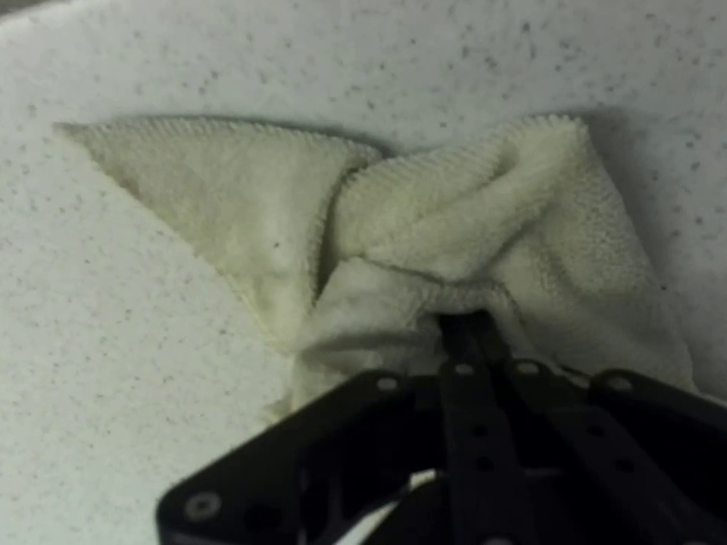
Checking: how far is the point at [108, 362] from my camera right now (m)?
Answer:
Roughly 0.213 m.
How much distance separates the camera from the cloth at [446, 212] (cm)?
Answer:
Roughly 14.8 cm.
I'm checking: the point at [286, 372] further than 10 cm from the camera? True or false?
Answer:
True.
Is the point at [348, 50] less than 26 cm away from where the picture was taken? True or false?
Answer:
True.
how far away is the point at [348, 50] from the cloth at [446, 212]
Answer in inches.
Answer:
Roughly 2.0 in.
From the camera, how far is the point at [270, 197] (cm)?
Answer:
Roughly 15.8 cm.
